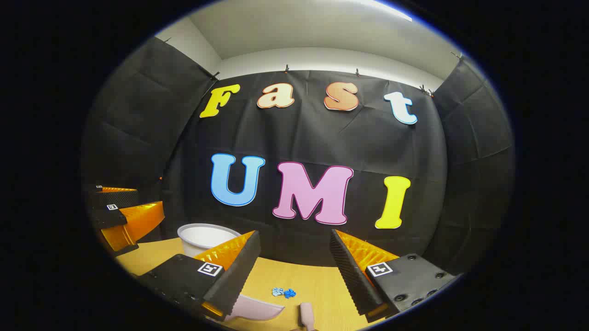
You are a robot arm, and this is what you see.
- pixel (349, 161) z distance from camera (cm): 67.1
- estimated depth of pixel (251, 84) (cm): 88.9
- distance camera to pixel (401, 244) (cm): 52.2
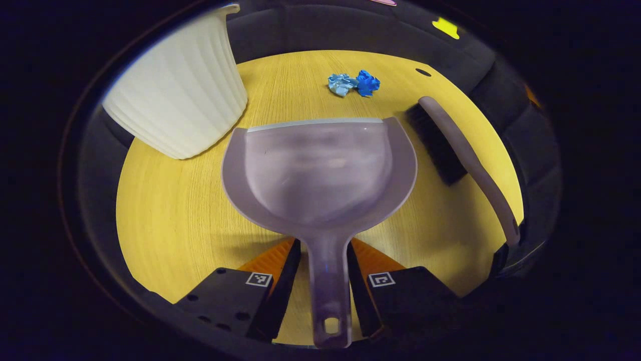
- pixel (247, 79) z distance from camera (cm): 25.6
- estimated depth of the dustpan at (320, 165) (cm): 16.6
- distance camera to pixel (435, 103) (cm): 15.1
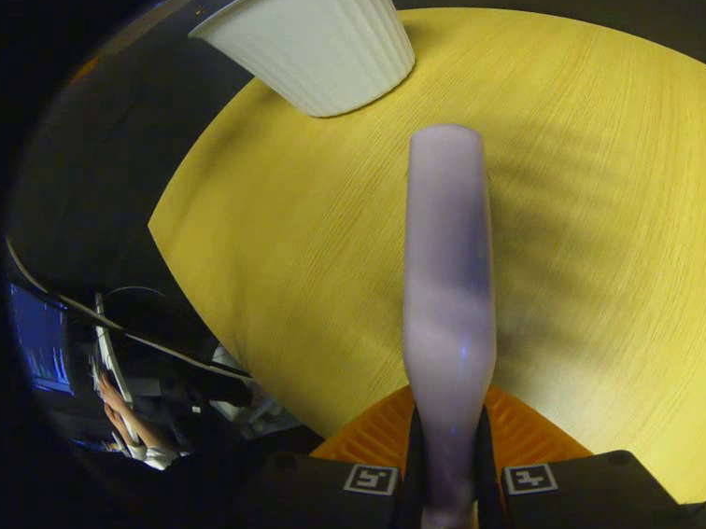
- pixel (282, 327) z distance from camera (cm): 21.3
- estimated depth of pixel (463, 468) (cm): 8.1
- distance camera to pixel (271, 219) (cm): 23.2
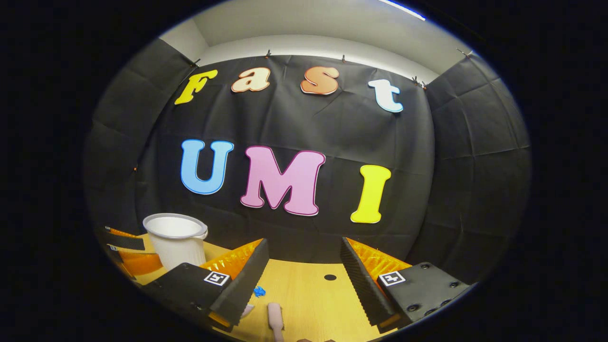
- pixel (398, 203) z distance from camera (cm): 63.9
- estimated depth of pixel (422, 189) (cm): 63.8
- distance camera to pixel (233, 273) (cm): 7.0
